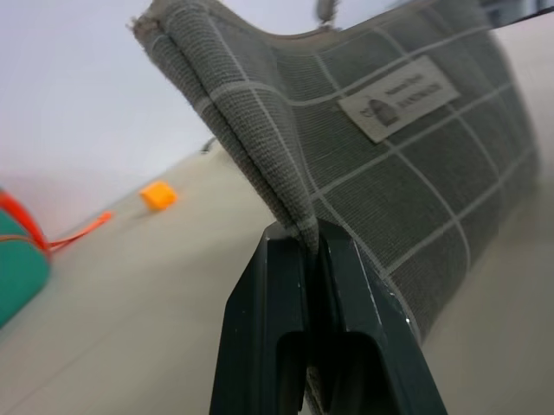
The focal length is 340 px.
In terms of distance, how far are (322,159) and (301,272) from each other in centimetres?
6.4

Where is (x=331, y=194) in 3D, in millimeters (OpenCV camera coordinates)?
(19, -4, 114)

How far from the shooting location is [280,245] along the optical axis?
70 millimetres

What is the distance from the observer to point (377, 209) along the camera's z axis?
118 mm

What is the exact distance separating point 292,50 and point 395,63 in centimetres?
5.5

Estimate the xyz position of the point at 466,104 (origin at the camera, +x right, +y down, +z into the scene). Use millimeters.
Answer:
(92, -50, 160)

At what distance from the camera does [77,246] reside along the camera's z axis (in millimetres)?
491

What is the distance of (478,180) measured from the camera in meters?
0.148

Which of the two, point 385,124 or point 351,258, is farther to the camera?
point 385,124

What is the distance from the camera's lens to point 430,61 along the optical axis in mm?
162

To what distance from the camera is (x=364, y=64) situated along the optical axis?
14.9 centimetres

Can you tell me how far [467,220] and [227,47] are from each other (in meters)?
0.119

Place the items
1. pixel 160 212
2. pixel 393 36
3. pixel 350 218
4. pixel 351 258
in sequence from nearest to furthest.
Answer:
1. pixel 351 258
2. pixel 350 218
3. pixel 393 36
4. pixel 160 212

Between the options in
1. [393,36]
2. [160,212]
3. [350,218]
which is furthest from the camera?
[160,212]

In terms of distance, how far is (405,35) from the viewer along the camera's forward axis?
165 millimetres

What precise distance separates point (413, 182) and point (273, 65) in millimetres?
68

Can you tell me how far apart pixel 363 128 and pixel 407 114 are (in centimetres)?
2.5

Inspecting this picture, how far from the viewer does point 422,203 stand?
12.7 centimetres

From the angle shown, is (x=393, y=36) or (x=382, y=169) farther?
(x=393, y=36)

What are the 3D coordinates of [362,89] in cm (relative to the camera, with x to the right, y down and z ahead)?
(3.7, -5.0, 14.3)

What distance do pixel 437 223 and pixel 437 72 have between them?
0.081 meters

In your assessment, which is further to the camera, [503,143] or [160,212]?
[160,212]

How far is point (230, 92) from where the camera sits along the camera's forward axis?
0.068 meters
